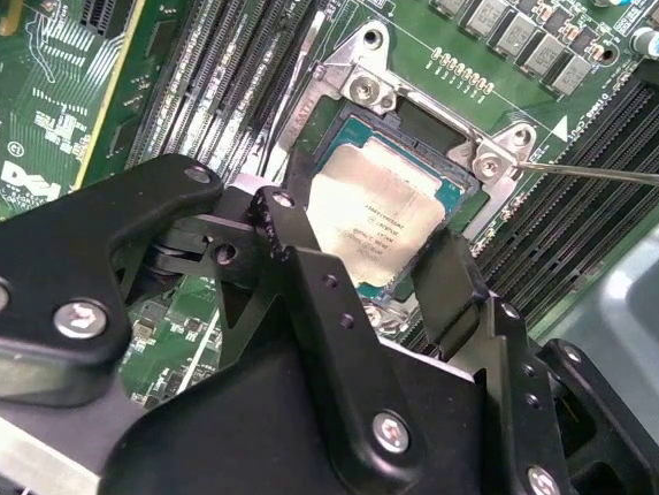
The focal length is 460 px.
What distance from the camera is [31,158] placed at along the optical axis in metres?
0.152

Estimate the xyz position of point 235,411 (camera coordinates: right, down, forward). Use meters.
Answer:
(-0.013, 0.022, 0.063)

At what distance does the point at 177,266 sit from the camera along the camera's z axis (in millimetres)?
100

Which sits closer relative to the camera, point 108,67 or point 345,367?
point 345,367

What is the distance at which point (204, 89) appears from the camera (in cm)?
13.7

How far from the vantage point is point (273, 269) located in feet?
0.315

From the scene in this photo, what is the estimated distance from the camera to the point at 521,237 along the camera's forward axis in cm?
16.0

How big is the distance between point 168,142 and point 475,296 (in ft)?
0.344

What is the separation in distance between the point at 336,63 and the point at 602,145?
3.51 inches

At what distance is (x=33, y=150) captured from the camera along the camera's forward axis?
0.495 ft

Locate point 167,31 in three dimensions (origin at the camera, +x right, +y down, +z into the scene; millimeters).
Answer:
(-43, -57, 120)

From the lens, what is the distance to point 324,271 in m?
0.088

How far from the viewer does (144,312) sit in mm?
184

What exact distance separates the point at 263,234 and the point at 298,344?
34 millimetres

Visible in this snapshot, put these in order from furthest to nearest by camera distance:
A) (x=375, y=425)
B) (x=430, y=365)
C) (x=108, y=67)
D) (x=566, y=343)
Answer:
1. (x=108, y=67)
2. (x=566, y=343)
3. (x=430, y=365)
4. (x=375, y=425)

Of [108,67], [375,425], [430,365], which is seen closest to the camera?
[375,425]

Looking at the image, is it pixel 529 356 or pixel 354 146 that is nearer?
pixel 529 356

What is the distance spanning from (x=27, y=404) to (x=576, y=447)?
0.103 metres

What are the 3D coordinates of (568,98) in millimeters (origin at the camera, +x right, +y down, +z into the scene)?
(74, -46, 136)

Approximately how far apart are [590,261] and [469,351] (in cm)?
8.6

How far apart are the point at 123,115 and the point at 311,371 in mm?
92

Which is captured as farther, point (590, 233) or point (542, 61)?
point (590, 233)

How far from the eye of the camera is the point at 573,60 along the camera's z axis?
12.6 centimetres
